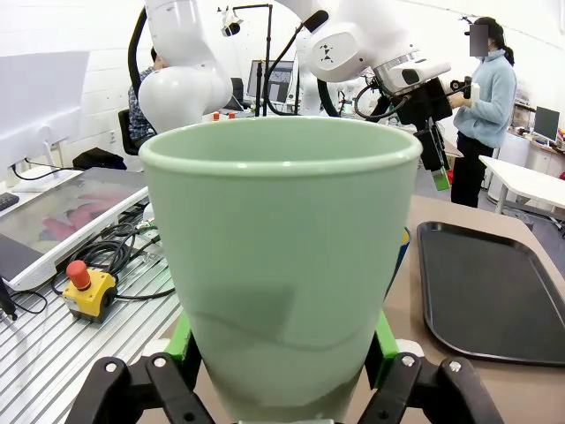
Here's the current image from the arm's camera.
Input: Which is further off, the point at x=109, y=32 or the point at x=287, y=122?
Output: the point at x=109, y=32
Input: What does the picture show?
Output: A gripper holds a pale green cup-like container in a lab with white robot arms, a dark tray, cables and two people in the background.
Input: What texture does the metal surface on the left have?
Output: It has parallel grooves running along it.
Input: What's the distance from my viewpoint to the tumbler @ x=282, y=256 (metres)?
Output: roughly 0.07 m
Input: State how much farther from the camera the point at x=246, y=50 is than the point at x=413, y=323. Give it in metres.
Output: roughly 3.14 m
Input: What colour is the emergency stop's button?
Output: The button is red.
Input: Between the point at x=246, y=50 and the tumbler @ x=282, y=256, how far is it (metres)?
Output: roughly 4.02 m
